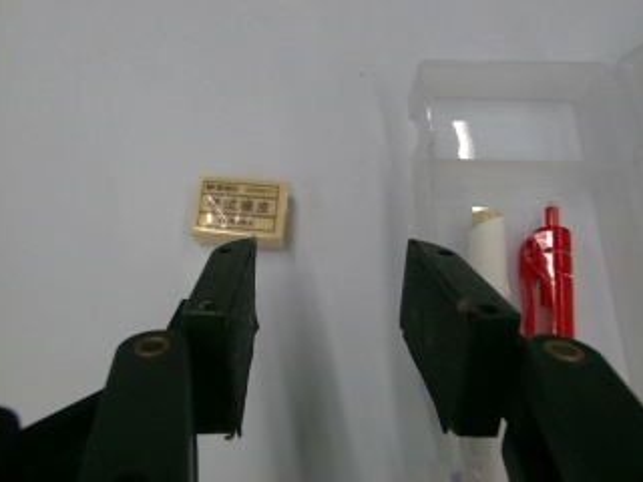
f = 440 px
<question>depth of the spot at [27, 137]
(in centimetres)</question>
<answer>17.0 centimetres from the camera.</answer>
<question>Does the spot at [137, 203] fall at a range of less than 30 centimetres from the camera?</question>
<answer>Yep</answer>
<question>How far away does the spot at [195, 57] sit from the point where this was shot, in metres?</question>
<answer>It's roughly 0.187 metres from the lens.</answer>
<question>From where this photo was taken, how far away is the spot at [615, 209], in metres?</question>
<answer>It's 0.173 metres away.</answer>
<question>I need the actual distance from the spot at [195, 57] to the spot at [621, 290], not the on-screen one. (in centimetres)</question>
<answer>My estimate is 19.0 centimetres.</answer>
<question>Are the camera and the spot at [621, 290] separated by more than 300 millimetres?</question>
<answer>Nope</answer>
